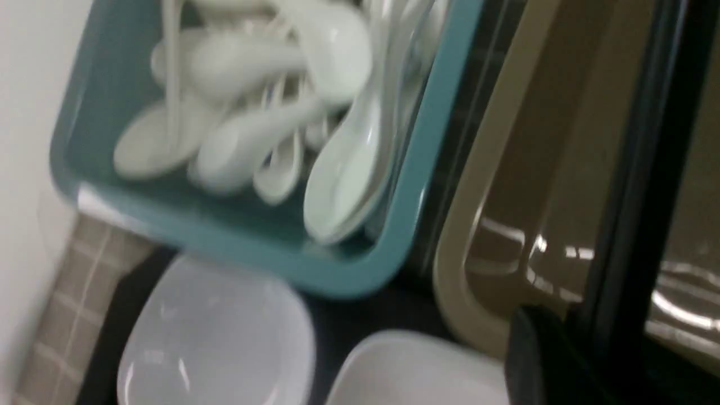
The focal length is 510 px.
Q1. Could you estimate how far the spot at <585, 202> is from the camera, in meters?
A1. 0.264 meters

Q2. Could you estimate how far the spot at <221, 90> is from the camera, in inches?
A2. 12.5 inches

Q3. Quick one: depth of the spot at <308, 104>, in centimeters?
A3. 29.6 centimeters

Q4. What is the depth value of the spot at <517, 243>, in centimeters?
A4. 25.2 centimeters

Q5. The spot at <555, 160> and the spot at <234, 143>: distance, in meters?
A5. 0.181 meters

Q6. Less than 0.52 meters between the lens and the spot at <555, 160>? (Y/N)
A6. Y

